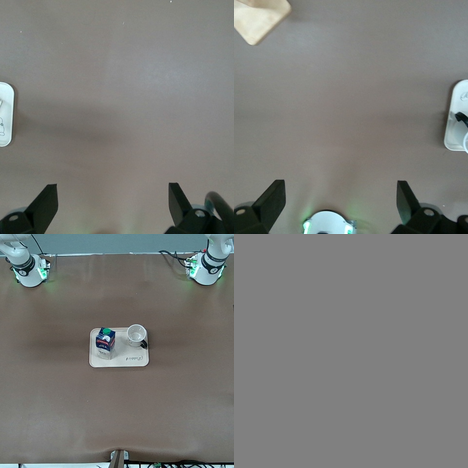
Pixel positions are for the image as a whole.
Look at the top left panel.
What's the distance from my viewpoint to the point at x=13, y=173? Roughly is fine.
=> roughly 68 centimetres
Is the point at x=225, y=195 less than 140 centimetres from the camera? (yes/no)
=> yes
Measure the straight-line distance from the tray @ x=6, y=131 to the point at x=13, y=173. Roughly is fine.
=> roughly 15 centimetres
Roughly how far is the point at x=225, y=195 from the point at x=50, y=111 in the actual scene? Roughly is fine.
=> roughly 67 centimetres
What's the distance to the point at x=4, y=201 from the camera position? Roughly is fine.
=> roughly 70 centimetres
